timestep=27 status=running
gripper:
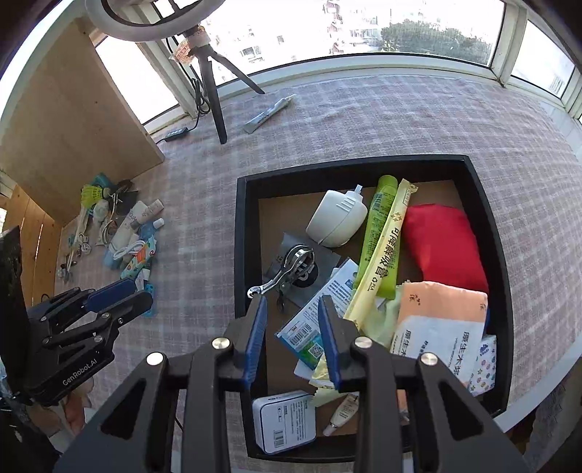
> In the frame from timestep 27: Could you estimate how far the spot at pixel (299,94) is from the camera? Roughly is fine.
38 cm
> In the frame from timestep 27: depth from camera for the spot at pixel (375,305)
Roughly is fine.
19 cm
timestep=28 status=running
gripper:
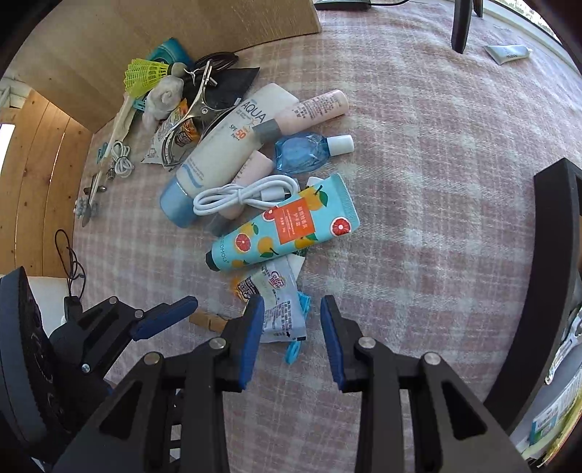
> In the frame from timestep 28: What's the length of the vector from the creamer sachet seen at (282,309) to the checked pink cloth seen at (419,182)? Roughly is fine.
12 cm
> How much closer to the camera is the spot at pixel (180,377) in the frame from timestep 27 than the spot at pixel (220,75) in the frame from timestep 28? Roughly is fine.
11 cm
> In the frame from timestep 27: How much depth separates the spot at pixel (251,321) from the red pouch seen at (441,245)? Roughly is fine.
11 cm
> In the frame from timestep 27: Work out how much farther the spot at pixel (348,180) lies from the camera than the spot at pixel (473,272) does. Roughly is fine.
9 cm
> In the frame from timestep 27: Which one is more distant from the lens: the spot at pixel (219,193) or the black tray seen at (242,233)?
the spot at pixel (219,193)
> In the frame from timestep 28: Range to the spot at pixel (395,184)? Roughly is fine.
14 cm
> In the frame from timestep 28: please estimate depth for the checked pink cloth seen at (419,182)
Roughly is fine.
13 cm
